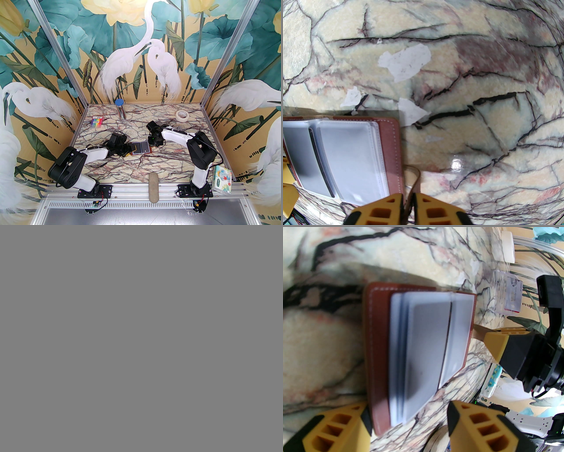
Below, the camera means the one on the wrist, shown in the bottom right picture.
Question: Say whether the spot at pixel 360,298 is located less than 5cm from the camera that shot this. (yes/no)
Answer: no

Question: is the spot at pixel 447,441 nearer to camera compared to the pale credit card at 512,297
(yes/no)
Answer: yes

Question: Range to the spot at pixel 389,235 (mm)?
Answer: 67mm

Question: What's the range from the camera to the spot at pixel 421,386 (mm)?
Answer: 106mm

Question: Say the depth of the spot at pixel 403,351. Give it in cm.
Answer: 8.1cm

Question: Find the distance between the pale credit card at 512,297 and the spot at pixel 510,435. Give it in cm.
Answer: 37.3cm

